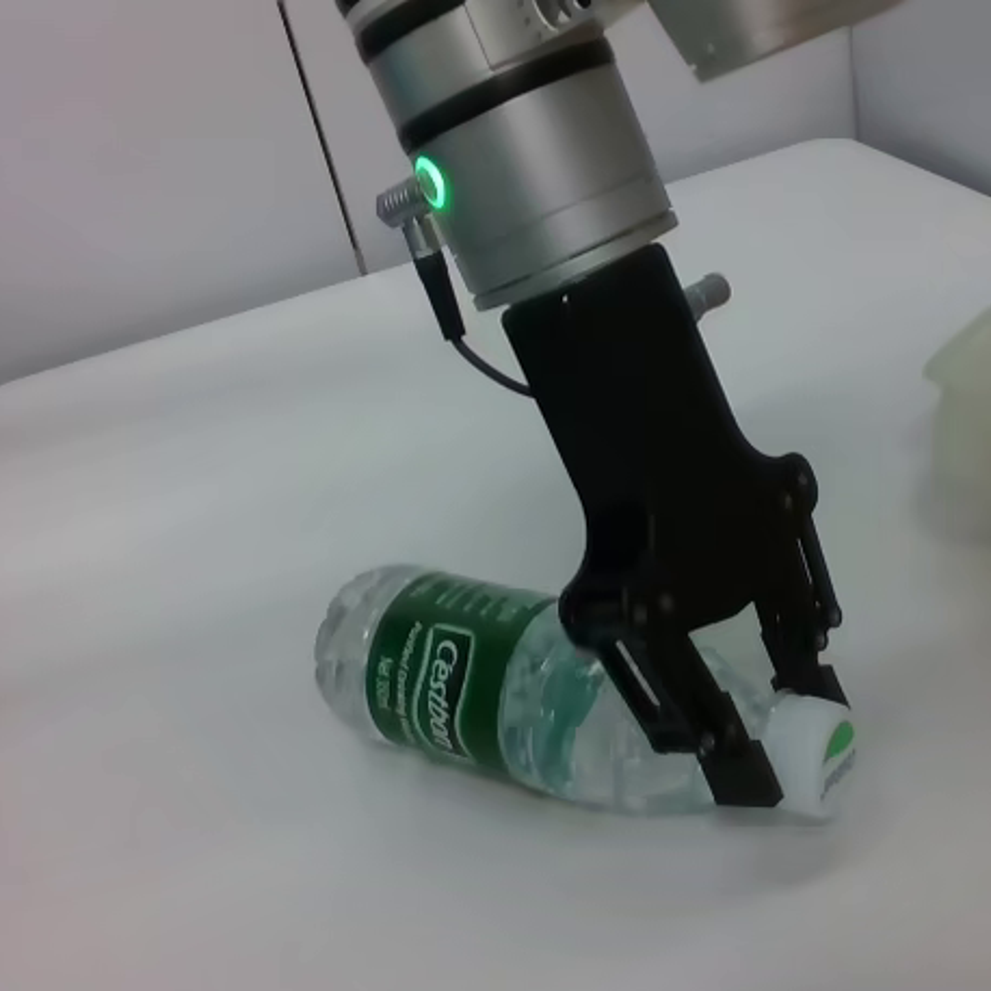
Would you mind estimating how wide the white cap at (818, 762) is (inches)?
1.0
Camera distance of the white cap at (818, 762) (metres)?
0.365
